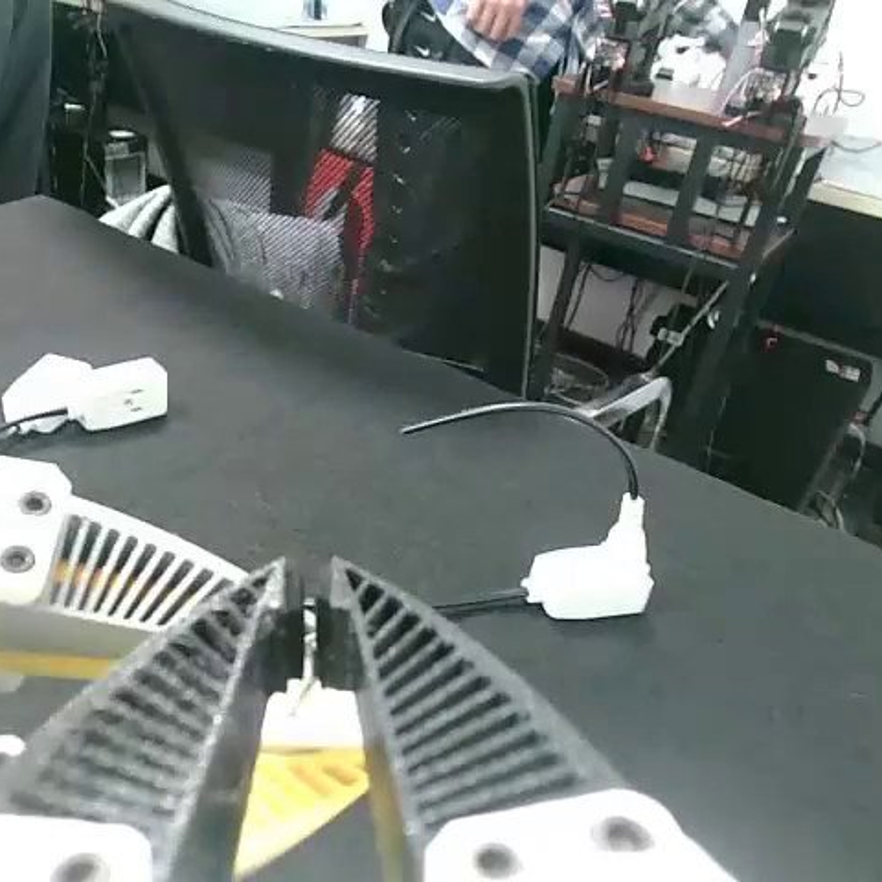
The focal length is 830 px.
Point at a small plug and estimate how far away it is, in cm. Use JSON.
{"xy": [603, 579], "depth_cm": 37.8}
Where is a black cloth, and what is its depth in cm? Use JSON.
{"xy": [780, 693], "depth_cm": 35.1}
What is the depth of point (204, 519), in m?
0.407
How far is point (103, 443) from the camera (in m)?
0.455
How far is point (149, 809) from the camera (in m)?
0.081
